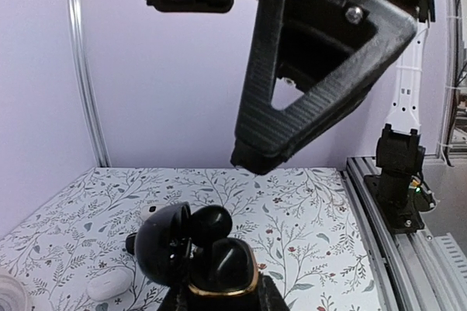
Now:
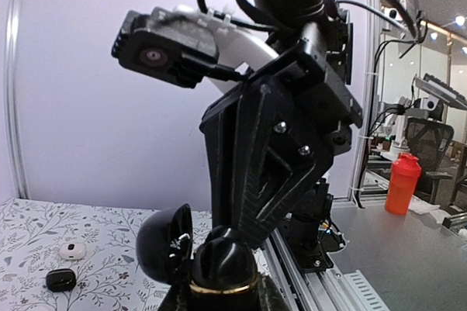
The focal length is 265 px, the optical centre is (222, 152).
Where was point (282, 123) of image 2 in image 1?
moved
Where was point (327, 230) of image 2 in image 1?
[417, 188]
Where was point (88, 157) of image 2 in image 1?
[168, 120]
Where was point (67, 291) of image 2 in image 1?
hidden
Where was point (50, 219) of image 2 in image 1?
[131, 184]
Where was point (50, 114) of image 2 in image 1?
[125, 82]
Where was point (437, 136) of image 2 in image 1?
out of view
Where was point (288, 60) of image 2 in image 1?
moved
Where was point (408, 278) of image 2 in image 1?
out of view
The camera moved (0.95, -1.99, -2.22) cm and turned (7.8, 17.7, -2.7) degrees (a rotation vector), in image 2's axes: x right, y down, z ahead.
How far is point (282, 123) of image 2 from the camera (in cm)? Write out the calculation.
Match in image 1: it moved, so can't triangulate
Estimated depth ≈ 13.7 cm
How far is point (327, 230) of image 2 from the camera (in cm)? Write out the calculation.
Match in image 1: (417, 188)
Lens distortion: too large to triangulate
Estimated depth ≈ 55.9 cm
